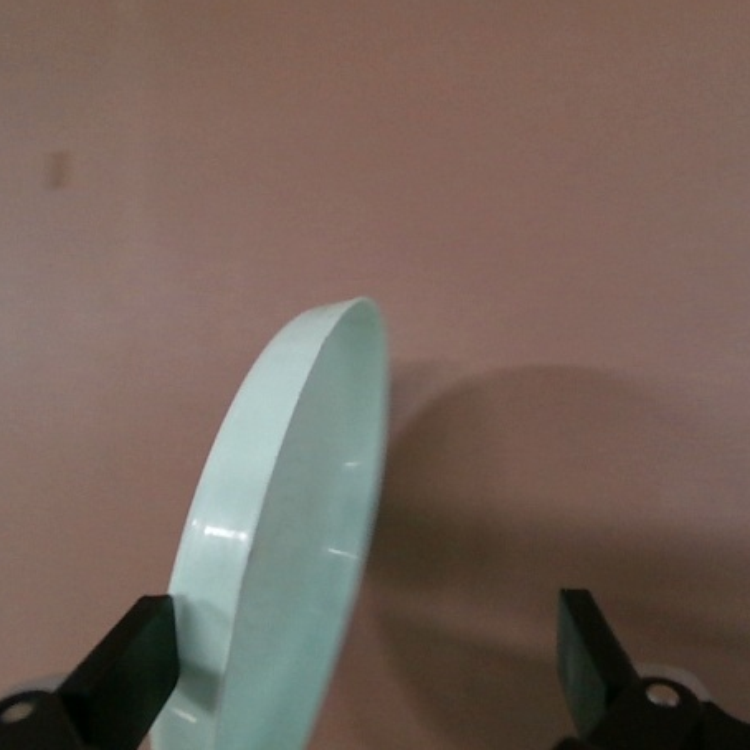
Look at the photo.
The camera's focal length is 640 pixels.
[INFO] lateral move to align with the green plate located at (283,536): Left by 1.5 inches.
[INFO] depth of the green plate located at (283,536): 9.4 inches.
